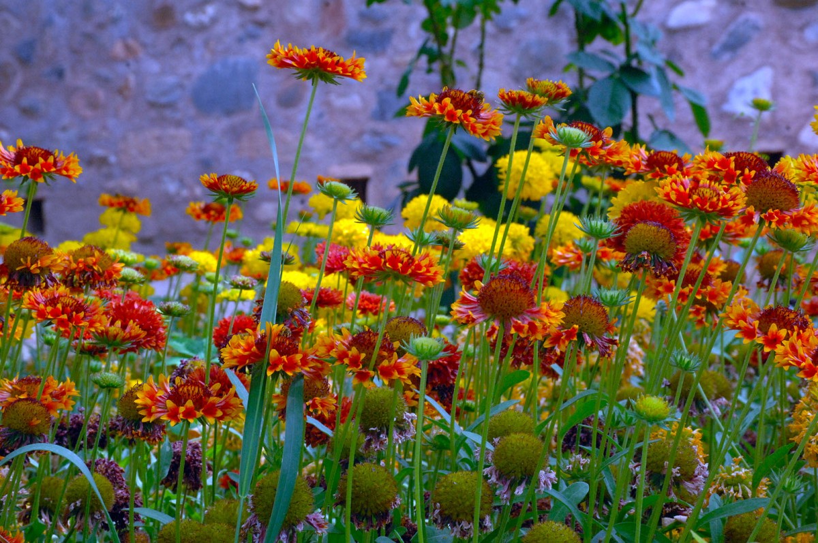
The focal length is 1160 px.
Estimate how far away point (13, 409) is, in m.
0.750
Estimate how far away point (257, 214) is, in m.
2.682
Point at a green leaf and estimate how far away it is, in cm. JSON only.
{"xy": [733, 509], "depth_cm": 74.6}
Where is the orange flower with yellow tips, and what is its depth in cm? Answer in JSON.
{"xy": [392, 266], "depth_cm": 71.8}
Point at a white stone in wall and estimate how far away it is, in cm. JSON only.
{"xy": [749, 92], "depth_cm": 244.6}
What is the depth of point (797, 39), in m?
2.414
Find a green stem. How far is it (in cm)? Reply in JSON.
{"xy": [298, 153], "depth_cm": 73.2}
